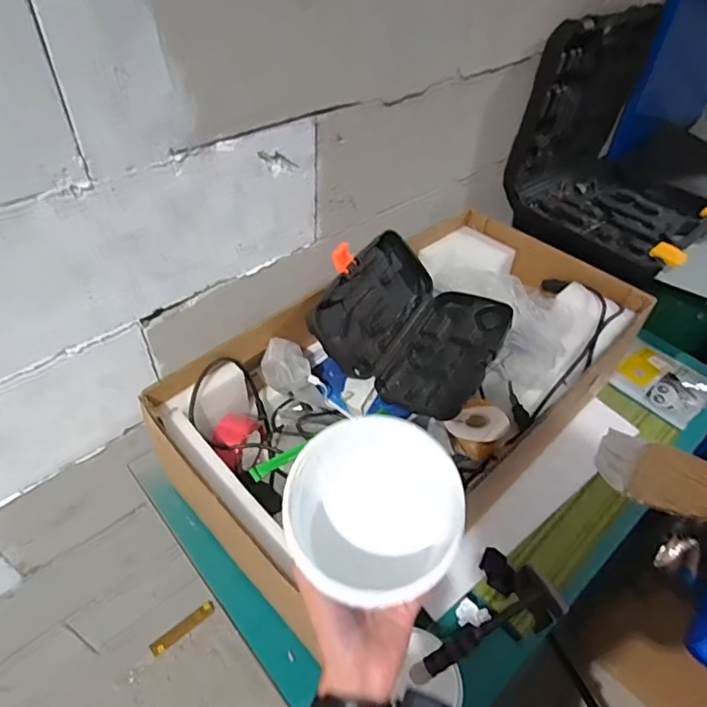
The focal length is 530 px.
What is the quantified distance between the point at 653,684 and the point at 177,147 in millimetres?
1422

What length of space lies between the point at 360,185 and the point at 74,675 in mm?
1125

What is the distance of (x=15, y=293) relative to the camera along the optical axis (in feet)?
1.852

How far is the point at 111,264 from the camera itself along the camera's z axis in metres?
0.616

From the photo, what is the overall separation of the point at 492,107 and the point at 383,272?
1.290ft

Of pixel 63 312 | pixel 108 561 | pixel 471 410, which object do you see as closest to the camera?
pixel 63 312

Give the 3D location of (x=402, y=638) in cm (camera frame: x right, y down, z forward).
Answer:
(3.9, 22.8, 41.9)

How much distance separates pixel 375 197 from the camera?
0.871 metres

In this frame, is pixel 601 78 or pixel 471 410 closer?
pixel 471 410

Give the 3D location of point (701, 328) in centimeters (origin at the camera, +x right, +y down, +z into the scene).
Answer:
(71.9, -5.3, 108.5)

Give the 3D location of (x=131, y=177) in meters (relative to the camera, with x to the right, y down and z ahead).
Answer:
(-0.243, -0.193, 0.577)

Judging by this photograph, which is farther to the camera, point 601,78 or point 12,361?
point 601,78

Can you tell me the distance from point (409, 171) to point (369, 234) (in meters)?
0.126

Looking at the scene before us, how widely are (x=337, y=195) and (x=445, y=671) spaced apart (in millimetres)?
676

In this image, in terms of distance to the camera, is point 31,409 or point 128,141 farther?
point 31,409

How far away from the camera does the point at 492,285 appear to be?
0.914 meters

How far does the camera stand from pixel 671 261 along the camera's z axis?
1.030 m

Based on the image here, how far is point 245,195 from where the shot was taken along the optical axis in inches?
27.41

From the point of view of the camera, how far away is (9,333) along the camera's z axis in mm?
584

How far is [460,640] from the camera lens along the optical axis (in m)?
0.649

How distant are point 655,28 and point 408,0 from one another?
30.39 inches

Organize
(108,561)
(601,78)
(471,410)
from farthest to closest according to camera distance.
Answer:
(601,78), (108,561), (471,410)

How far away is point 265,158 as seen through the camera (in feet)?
2.256
